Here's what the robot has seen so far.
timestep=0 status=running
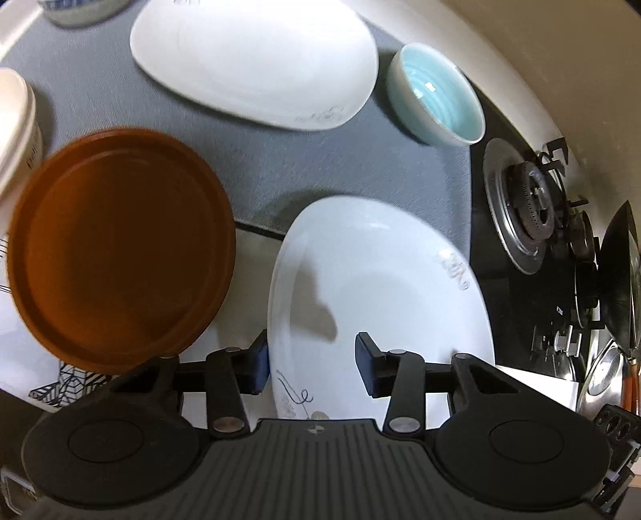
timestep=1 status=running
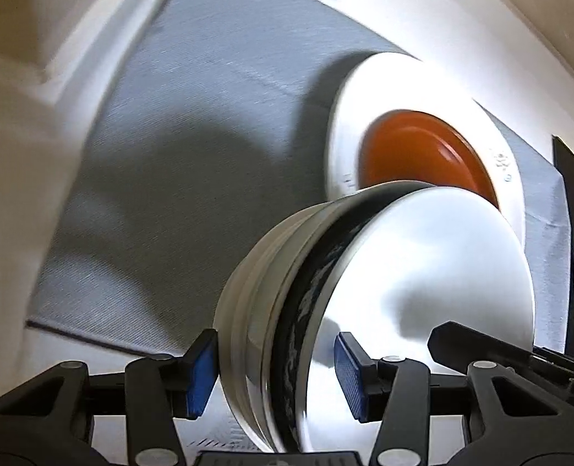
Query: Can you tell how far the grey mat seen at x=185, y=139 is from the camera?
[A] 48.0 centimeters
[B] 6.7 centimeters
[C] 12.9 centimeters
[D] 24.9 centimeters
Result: D
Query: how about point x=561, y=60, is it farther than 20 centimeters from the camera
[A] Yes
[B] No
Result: A
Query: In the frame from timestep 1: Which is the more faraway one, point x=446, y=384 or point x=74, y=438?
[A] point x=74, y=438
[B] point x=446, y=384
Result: B
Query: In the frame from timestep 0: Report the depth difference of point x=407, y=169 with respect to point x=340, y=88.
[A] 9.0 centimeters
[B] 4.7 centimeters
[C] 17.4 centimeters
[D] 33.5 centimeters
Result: B
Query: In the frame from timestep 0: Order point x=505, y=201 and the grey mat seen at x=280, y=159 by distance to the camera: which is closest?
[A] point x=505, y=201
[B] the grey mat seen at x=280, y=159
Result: B
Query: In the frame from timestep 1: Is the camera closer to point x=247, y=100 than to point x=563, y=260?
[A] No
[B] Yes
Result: B
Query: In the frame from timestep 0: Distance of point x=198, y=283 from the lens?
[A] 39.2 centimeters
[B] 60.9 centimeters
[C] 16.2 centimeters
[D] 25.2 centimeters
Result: C
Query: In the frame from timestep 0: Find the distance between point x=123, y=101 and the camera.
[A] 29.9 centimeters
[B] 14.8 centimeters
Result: B
